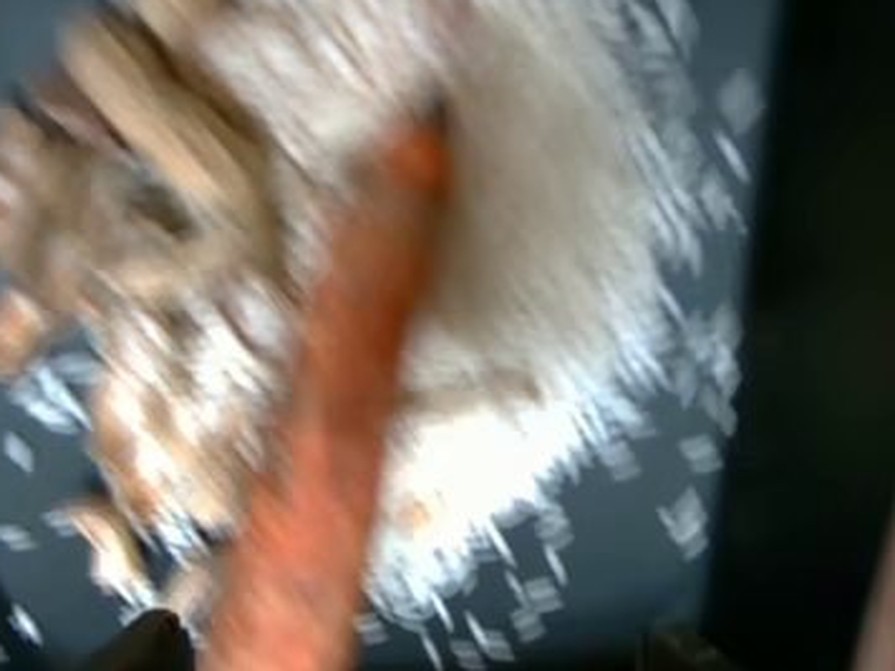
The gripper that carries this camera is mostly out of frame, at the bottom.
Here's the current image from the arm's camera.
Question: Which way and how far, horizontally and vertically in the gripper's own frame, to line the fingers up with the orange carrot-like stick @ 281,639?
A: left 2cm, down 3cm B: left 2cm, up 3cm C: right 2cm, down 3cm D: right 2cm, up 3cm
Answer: A

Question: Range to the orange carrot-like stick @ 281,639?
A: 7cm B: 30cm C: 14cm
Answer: C

